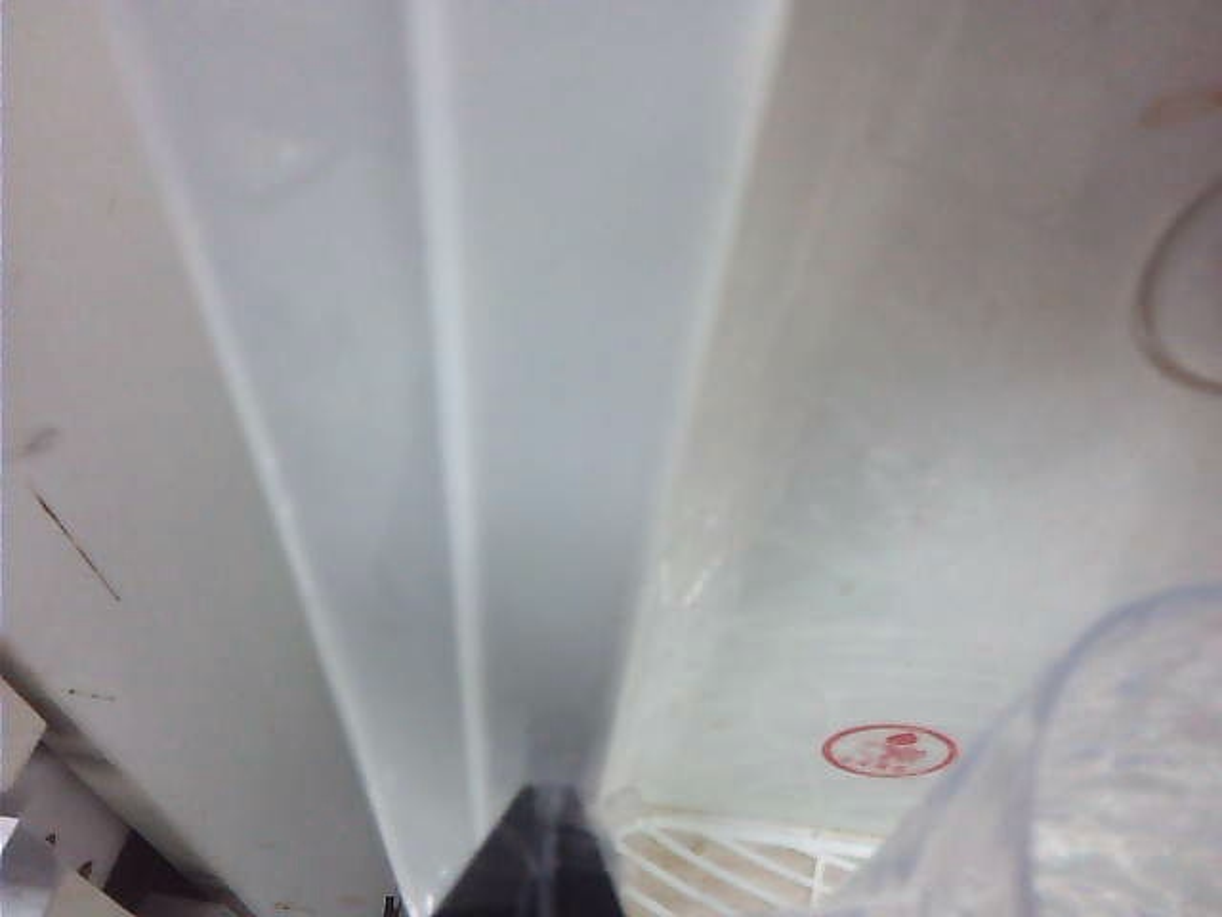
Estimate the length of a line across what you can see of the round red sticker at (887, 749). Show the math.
Real size ≈ 2.6 cm
Endpoints: (824, 746), (957, 754)
Size in the image = √((957 − 824)² + (754 − 746)²) = 133 px
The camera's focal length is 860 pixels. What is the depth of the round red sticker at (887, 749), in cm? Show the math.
Distance from the camera = focal length × real size ÷ size in the image = 860 × 2.6 ÷ 133 = 16.8 cm
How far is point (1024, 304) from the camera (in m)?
0.092
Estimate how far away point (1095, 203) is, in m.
0.083
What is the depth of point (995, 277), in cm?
9.0
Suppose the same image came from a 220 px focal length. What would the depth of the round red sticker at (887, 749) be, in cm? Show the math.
Distance from the camera = focal length × real size ÷ size in the image = 220 × 2.6 ÷ 133 = 4.3 cm
